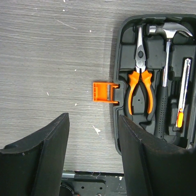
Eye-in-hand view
estimated depth of the hammer at <162, 102> (inches) ... 11.4
the point at <25, 148> observed depth (inches) ... 2.7
3D distance between the hammer at <162, 102> and the orange-handled pliers at <143, 78> (inches) ... 2.3
closest to lens, the point at <103, 168> or the orange-handled pliers at <143, 78> ... orange-handled pliers at <143, 78>
greater camera distance (the point at <161, 59>, the point at <29, 137>) ... point at <161, 59>
the point at <8, 92> distance from lens (inches) ... 11.8
